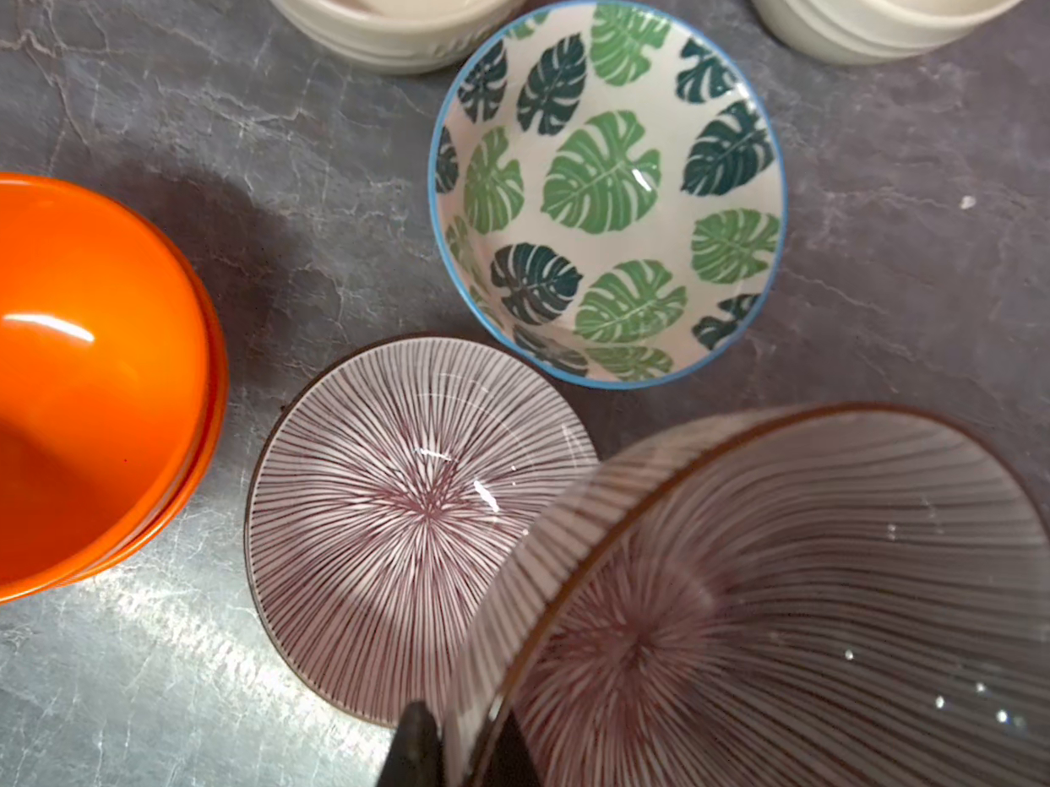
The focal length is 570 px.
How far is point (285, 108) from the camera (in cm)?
23.2
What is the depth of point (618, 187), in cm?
23.6
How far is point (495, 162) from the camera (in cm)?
22.3
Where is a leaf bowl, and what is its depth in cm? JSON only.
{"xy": [604, 165], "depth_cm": 23.5}
